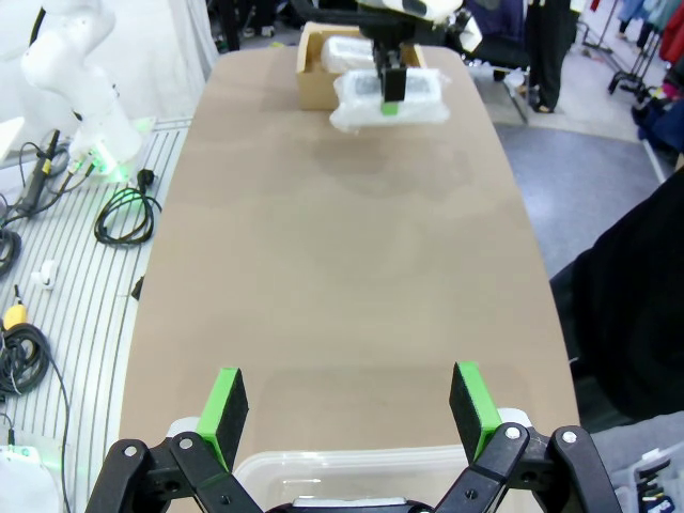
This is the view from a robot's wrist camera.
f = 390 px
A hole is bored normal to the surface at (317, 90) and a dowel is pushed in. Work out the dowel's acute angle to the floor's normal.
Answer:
90°
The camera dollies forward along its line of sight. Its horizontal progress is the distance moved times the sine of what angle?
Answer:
32°
